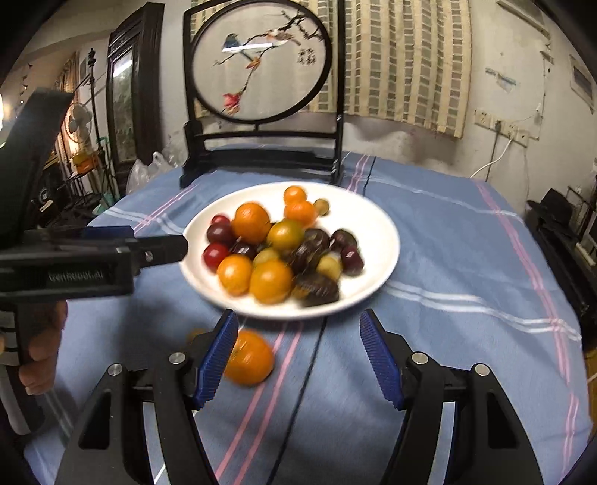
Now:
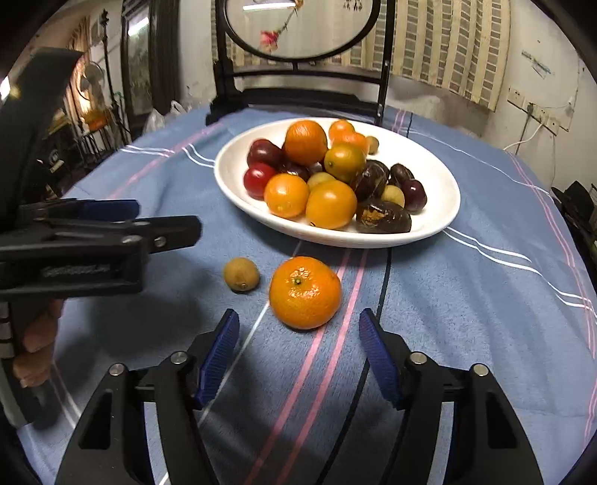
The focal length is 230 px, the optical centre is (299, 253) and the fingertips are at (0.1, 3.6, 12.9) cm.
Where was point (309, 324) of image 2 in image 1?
[249, 382]
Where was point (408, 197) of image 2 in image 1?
[346, 262]
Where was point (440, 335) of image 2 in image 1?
[365, 389]
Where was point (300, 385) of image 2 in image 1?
[245, 426]
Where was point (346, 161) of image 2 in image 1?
[283, 240]
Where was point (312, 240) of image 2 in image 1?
[254, 317]
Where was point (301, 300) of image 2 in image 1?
[241, 365]
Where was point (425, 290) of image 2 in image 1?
[355, 349]
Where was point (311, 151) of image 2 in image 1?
[254, 233]
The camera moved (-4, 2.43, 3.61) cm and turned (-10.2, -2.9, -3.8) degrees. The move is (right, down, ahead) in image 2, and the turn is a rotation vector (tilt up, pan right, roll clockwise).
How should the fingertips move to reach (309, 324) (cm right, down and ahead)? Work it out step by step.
In image 1: (249, 382)
Lens distortion: too large to triangulate
Estimated depth ≈ 12.0 cm
Right of the camera = (x − centre x) × depth ÷ focal length = (309 − 299) × 12.0 ÷ 230 = 0.5 cm
Down from the camera = (y − centre y) × depth ÷ focal length = (324 − 253) × 12.0 ÷ 230 = 3.7 cm
Offset = (right, down, depth) − fingertips = (0.5, 3.7, 12.0) − (0.1, 3.6, 12.9) = (0.4, 0.1, -0.9) cm
Would the fingertips close on that exact spot? yes
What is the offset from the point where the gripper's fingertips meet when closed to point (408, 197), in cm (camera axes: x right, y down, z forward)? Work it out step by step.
In image 1: (346, 262)
Lens distortion: too large to triangulate
Estimated depth ≈ 18.5 cm
Right of the camera ≈ 9.8 cm
Down from the camera ≈ -5.1 cm
Offset = (right, down, depth) − fingertips = (9.8, -5.1, 18.5) − (0.1, 3.6, 12.9) = (9.7, -8.7, 5.6) cm
Would the fingertips close on that exact spot? no
